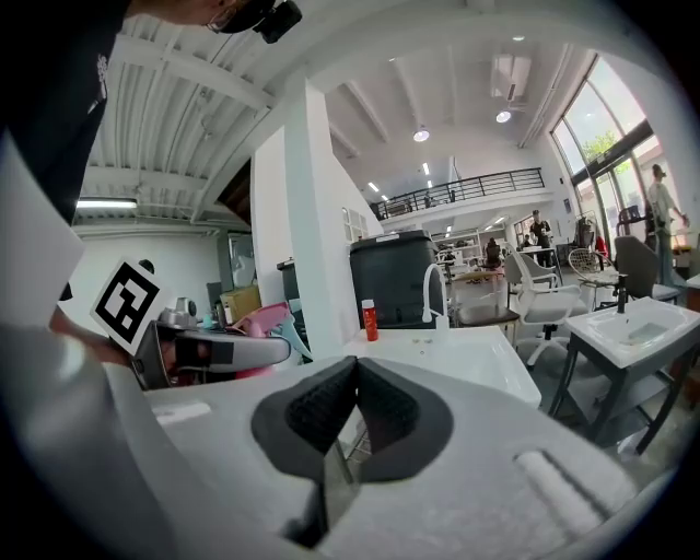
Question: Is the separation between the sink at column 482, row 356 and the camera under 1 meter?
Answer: Yes.

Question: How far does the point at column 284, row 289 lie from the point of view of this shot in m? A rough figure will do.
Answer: 1.4 meters.

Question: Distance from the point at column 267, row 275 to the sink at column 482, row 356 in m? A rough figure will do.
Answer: 1.7 meters.

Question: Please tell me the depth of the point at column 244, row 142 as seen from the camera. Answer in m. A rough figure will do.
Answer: 1.3 meters.

